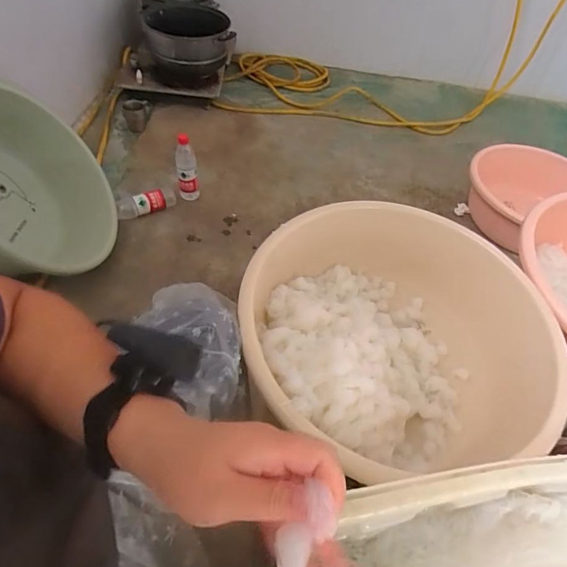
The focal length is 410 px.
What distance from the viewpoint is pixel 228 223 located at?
50.07 inches

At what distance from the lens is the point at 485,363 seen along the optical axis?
30.14 inches

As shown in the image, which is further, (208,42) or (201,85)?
(201,85)

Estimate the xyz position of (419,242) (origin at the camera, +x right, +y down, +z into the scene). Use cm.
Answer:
(24.6, -7.6, 73.7)

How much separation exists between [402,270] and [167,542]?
0.559m

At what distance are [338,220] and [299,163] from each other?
85.5cm

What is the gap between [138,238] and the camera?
120.2cm

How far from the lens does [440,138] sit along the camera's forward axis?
1726mm

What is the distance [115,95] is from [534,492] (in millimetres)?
1742

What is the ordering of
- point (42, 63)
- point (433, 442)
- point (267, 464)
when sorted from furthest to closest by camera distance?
point (42, 63), point (433, 442), point (267, 464)

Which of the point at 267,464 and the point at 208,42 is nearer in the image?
the point at 267,464

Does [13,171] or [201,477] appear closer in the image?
[201,477]

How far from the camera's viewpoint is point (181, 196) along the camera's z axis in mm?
1302

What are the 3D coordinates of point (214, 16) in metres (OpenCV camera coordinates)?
(-0.263, -1.026, 1.528)

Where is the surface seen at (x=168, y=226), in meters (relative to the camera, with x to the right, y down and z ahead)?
(-0.341, -0.174, 1.234)

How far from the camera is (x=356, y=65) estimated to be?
1941 mm

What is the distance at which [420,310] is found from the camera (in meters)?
0.789

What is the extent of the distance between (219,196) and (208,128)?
427mm

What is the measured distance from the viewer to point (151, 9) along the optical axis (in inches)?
63.60

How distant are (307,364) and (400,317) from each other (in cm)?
28.4

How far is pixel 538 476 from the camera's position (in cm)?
45.7

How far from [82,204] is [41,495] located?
1018 millimetres

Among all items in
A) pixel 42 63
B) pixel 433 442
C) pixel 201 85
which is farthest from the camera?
pixel 201 85
